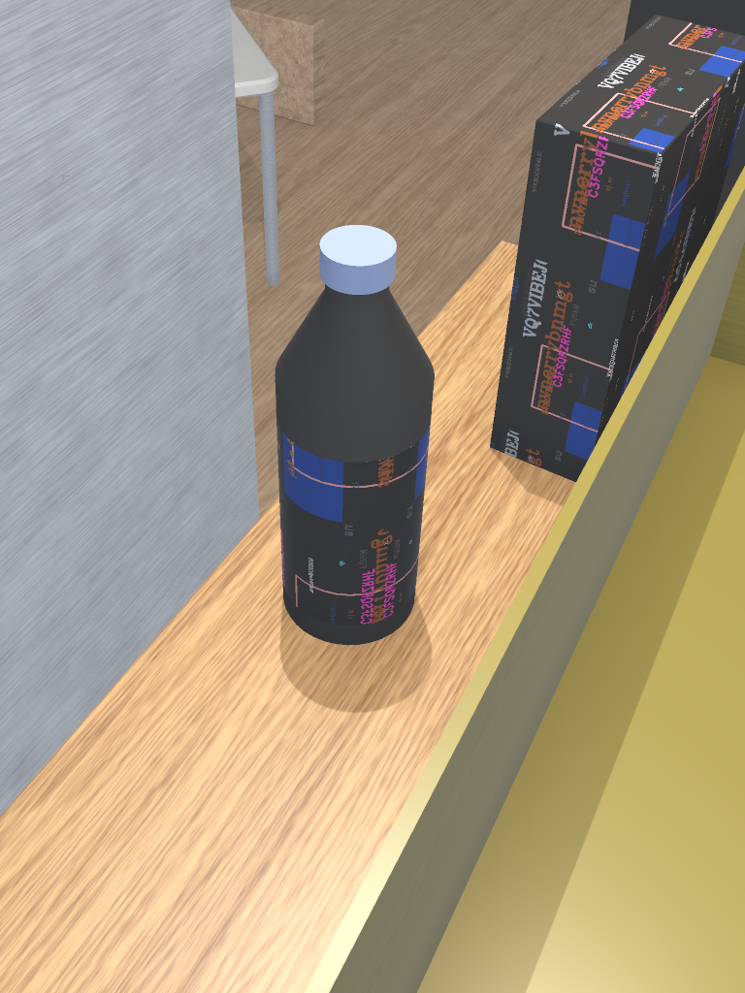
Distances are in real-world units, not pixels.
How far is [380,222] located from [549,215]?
2127 mm

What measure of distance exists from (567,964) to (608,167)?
347 millimetres

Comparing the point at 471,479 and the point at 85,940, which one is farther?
the point at 471,479

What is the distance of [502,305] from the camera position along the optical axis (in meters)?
0.766

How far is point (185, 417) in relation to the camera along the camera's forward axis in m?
0.989

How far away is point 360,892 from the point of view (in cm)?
28.0

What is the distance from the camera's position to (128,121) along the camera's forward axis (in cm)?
77.1

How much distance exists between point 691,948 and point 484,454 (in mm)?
303

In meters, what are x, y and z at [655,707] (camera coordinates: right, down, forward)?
(0.135, 0.100, 0.525)

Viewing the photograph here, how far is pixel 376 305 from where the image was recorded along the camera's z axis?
0.437 m

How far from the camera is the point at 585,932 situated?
1.462 ft

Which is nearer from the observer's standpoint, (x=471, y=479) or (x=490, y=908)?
(x=490, y=908)

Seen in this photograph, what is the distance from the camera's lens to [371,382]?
445mm

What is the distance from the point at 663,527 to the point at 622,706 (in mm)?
127

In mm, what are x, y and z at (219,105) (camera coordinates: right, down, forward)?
(-119, -306, 863)

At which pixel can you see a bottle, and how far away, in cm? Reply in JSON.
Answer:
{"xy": [352, 447], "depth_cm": 45.8}

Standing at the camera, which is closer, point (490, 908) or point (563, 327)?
point (490, 908)

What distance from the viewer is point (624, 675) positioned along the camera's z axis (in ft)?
1.766
